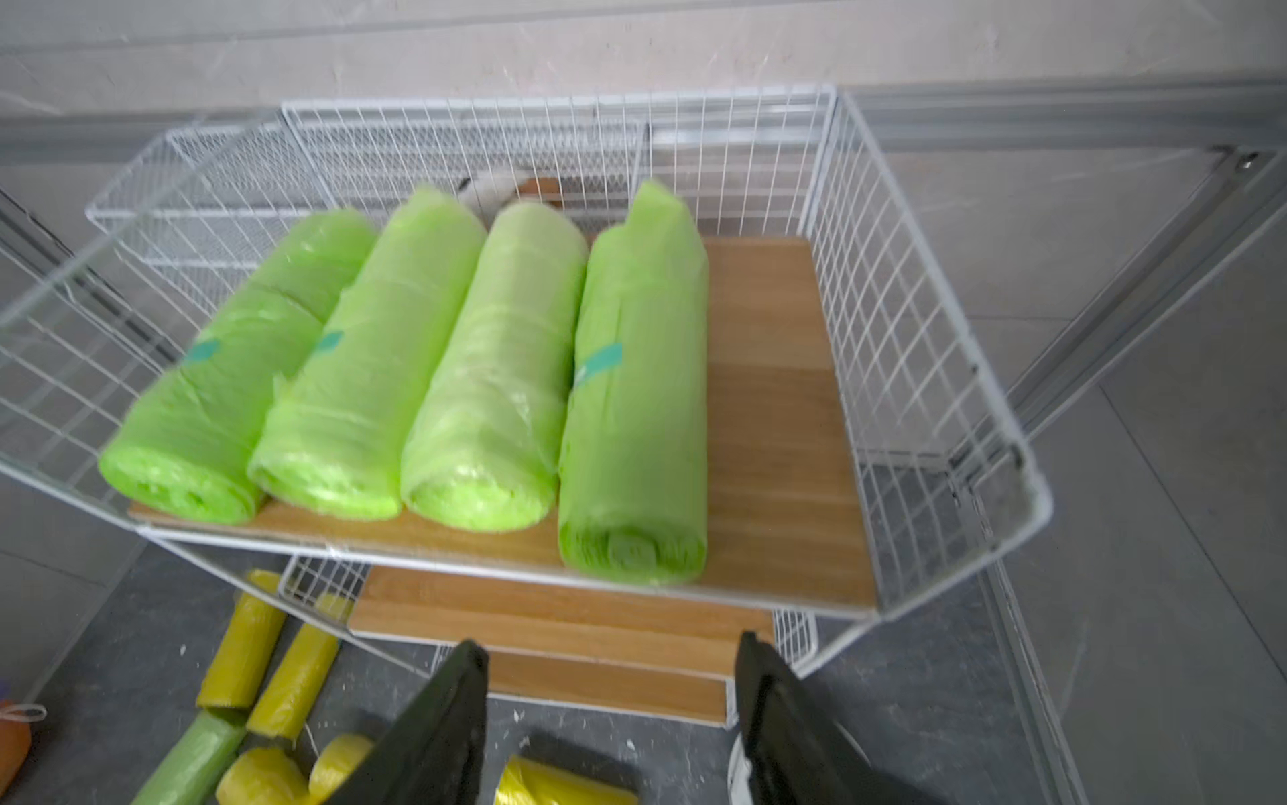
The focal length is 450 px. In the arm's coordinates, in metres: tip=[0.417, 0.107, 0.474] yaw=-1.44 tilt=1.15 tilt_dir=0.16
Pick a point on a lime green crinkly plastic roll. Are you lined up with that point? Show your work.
Lime green crinkly plastic roll: pixel (324, 462)
Where the gripper would land if lowered vertically: (644, 767)
Gap right in the picture ≈ -0.098 m
Gap up in the picture ≈ 0.056 m
Picture right, in the arm's axes = (cos(yaw), sin(yaw)) = (cos(-1.44), sin(-1.44)) = (0.130, -0.991)
Picture up, in the arm's axes = (-sin(yaw), cos(yaw)) = (0.991, 0.130)
Move = gap right * picture right + gap up * picture up = -0.098 * (0.130, -0.991) + 0.056 * (0.991, 0.130) = (0.043, 0.104) m
Target = tip + move = (0.417, 0.107) + (0.043, 0.104) = (0.460, 0.211) m
Length of the move = sqrt(0.043^2 + 0.104^2) = 0.113 m
Lined up (within 0.02 m)? 0.113 >= 0.02, so no
